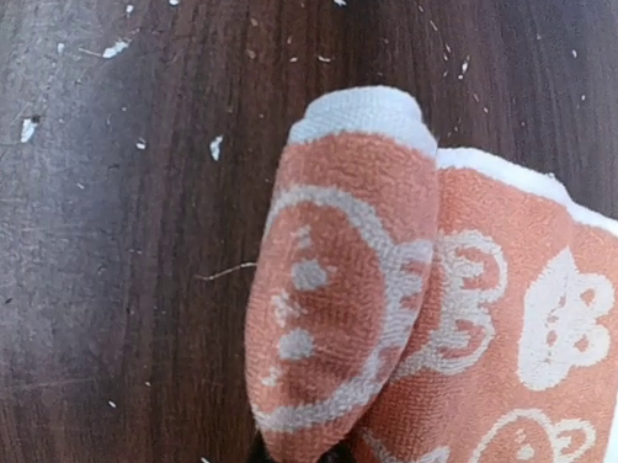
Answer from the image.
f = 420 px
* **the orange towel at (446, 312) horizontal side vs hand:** Right.
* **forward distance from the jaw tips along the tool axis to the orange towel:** 2.5 centimetres.
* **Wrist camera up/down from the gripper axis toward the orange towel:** Up.
